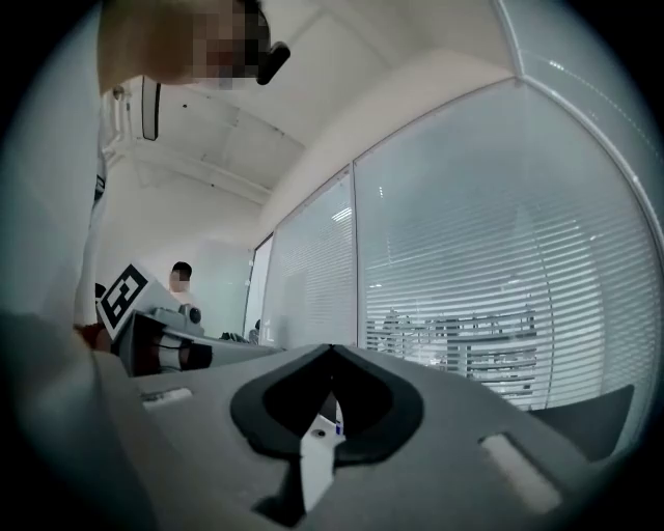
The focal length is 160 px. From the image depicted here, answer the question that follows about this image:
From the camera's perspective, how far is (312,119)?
158.9 cm

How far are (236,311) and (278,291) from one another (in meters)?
1.231

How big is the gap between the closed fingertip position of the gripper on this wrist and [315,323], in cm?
81.1

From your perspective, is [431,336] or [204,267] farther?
[204,267]

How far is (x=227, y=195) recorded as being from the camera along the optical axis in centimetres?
233.3

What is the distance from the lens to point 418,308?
490 mm

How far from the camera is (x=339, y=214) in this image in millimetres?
948

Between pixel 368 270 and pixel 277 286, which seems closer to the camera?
pixel 368 270

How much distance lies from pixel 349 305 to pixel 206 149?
294.4cm

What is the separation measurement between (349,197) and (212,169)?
8.189 feet

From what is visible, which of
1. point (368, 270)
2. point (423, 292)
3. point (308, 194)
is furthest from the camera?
point (308, 194)

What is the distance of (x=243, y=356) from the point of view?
0.314 ft

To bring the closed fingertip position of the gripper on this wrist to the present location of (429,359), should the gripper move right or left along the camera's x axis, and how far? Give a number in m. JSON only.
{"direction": "right", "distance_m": 0.314}

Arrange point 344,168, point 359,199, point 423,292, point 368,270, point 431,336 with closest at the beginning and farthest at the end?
point 431,336 < point 423,292 < point 368,270 < point 359,199 < point 344,168

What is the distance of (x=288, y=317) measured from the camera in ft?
3.565

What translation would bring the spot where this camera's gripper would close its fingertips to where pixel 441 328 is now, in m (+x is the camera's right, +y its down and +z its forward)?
(0.346, 0.145, 0.311)

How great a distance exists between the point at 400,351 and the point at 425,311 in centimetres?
16.6

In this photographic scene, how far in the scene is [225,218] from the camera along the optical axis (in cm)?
224.1

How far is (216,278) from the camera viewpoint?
1.944 metres

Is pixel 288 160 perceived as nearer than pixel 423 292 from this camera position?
No

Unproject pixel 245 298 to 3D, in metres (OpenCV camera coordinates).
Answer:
(-1.308, 0.487, 2.120)

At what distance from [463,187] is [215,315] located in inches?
105.74

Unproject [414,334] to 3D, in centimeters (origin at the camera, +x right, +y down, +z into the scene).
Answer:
(27.5, 23.6, 47.6)

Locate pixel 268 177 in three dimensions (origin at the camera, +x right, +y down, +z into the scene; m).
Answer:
(-1.087, -1.454, 2.295)

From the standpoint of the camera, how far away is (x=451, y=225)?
45.9cm

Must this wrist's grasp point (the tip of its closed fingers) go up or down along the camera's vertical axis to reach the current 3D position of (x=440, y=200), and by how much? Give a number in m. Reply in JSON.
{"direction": "up", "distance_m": 0.298}

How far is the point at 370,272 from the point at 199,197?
297.7 centimetres
